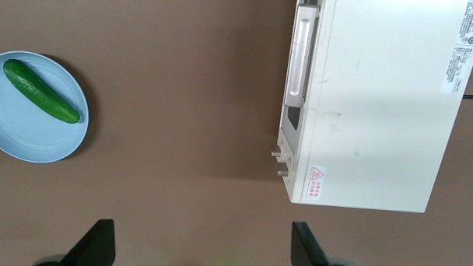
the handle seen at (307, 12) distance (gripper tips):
31.0 cm
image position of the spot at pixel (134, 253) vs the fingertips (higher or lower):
lower
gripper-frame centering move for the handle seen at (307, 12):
10.9 cm right, 15.7 cm up
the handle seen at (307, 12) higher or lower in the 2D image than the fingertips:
higher
